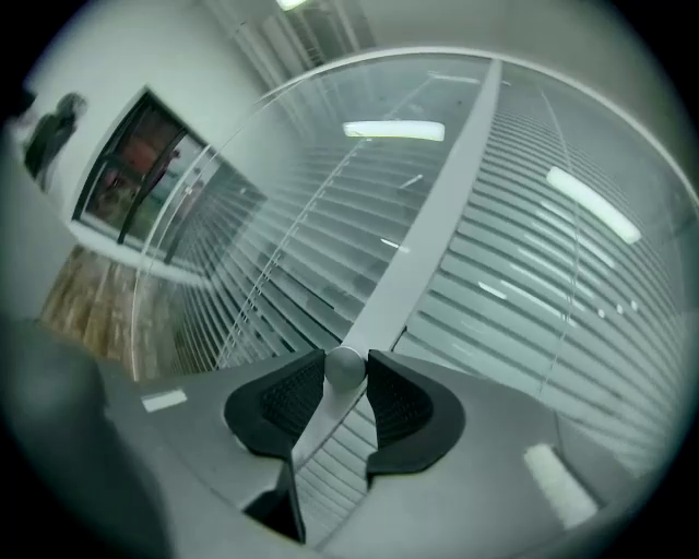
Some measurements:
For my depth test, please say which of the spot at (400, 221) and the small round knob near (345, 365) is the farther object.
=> the spot at (400, 221)
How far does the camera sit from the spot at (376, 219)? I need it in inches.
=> about 6.9 inches
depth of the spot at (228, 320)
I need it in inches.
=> about 8.6 inches
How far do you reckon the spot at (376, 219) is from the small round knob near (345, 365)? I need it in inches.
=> about 5.8 inches
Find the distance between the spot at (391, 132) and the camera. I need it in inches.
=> about 8.5 inches
